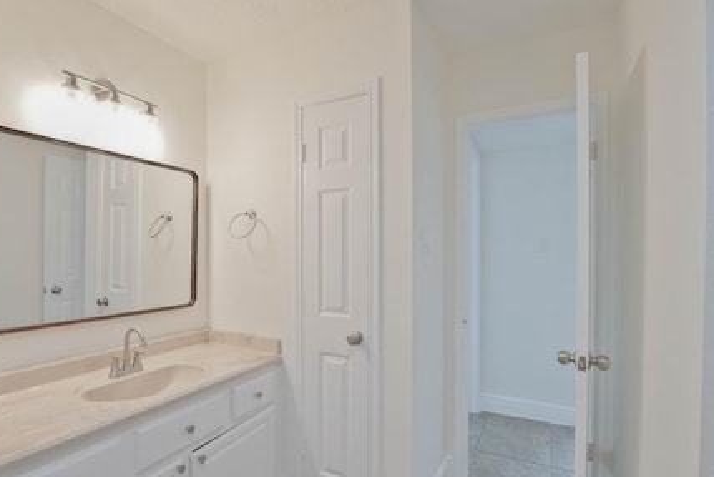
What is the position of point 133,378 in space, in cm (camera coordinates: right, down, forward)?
(-100, 62, 158)

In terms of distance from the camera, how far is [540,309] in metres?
3.37

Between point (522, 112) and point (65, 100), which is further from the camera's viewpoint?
point (522, 112)

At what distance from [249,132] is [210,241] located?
2.22 ft

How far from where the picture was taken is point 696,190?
0.93 metres

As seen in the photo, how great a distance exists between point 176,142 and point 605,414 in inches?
105

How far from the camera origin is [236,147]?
2.22 meters

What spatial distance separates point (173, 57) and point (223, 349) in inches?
63.8

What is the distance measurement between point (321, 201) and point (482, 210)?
6.72 ft

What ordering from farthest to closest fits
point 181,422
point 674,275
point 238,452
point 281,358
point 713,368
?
point 281,358, point 238,452, point 181,422, point 674,275, point 713,368

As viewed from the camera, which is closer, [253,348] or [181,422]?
[181,422]

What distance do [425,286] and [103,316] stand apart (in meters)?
1.54

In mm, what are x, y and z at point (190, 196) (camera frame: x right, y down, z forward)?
(-965, -225, 2170)

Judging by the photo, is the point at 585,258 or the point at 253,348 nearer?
the point at 585,258

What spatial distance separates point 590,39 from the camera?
2170mm

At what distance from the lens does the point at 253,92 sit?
2203 millimetres

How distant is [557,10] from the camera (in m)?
2.04

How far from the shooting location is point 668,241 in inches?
46.3

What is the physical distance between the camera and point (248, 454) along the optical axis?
1.73 meters

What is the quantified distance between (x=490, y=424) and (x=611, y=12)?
9.08ft

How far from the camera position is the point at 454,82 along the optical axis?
2.44 metres

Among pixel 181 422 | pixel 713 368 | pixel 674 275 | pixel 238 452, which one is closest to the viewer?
pixel 713 368

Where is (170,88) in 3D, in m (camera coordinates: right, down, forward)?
(-1.03, -0.79, 2.10)
